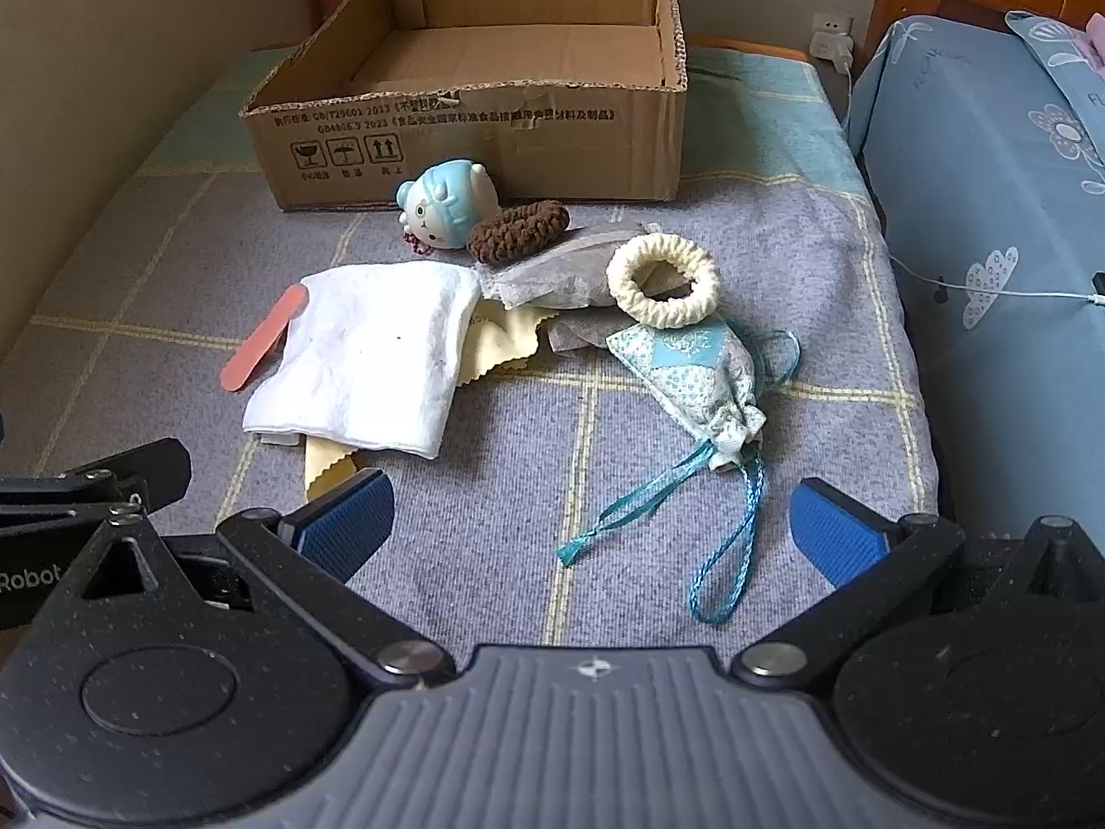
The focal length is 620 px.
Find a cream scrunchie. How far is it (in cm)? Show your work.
Location: (636, 259)
Opposite edges: (608, 281), (720, 281)
Size in pixels = 720 - 608 = 112 px
Real size ≈ 4.7 cm
Depth = focal length · real size / size in pixels = 620 · 4.7 / 112 = 26.0 cm
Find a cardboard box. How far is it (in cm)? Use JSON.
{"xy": [553, 124], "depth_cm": 30.6}
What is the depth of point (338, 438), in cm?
23.6
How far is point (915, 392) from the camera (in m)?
0.27
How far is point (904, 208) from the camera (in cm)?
86.7
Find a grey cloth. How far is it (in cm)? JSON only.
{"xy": [119, 356], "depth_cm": 28.5}
